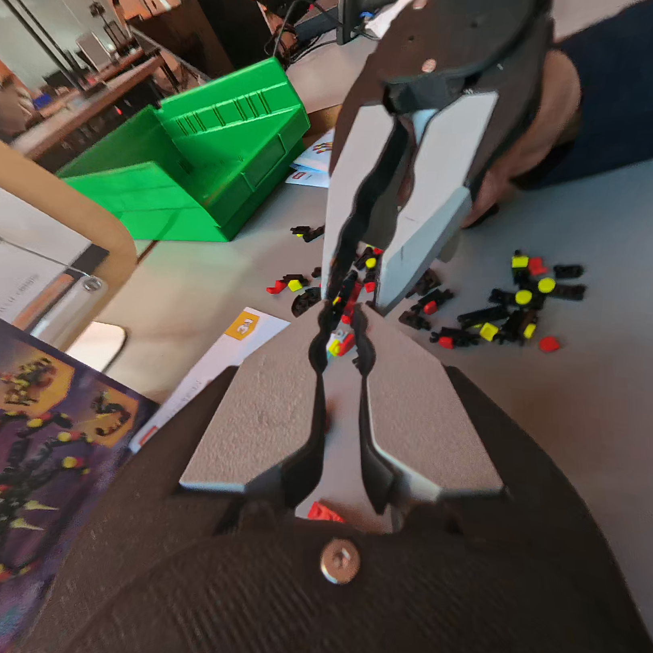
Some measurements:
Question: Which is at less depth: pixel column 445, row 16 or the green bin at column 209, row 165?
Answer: Pixel column 445, row 16.

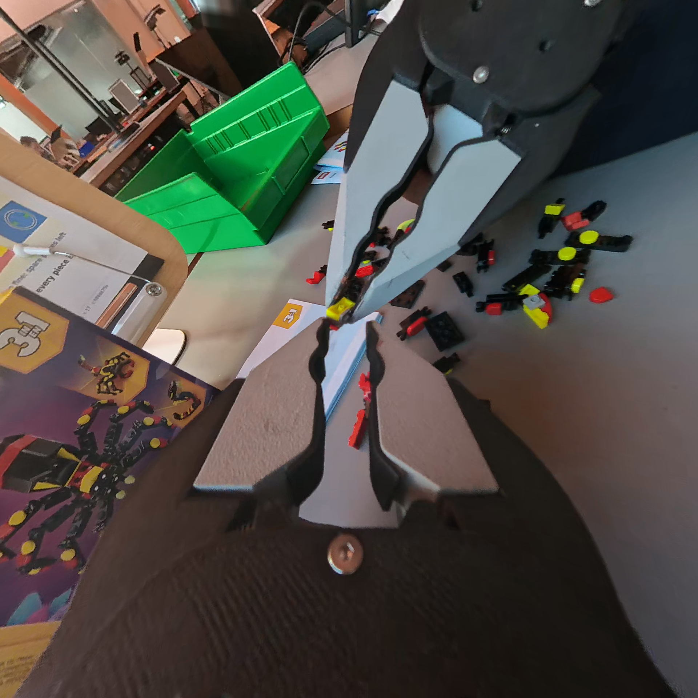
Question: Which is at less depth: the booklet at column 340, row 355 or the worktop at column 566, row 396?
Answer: The worktop.

